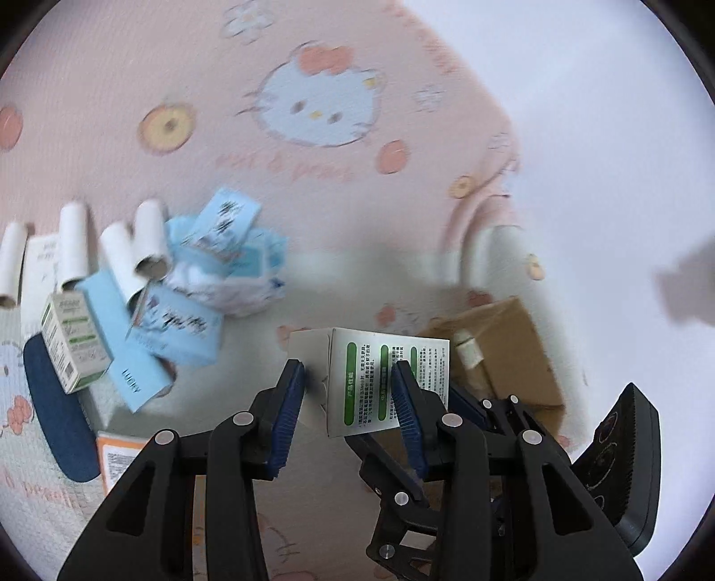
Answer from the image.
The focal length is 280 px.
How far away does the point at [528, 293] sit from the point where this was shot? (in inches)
18.4 inches

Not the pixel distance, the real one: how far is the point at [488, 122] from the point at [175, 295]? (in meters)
0.617 meters

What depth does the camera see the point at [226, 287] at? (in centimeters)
29.2 centimeters

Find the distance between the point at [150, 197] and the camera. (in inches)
9.7 inches

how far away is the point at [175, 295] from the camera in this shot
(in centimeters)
24.0 centimeters

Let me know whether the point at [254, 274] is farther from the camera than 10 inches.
yep

